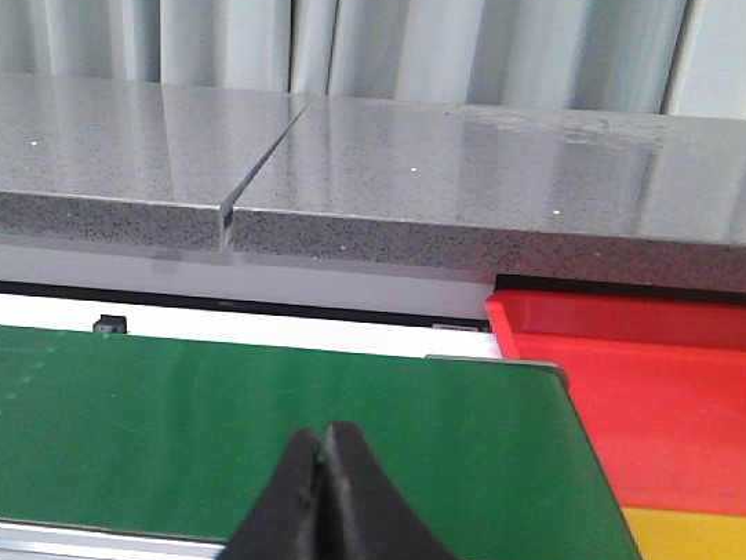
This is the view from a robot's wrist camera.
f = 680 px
Q: Is the gripper to the left or right of the yellow tray at <702, 557> in the image?
A: Left.
Q: The green conveyor belt at <123, 433> left or right of gripper?
A: Left.
Q: Down or up in the image: which way moves the gripper away from the yellow tray at <702, 557>?
A: Up.
Q: Please state whether the yellow tray at <702, 557> is down or up from the green conveyor belt at <123, 433> in the image frame.
A: Down.
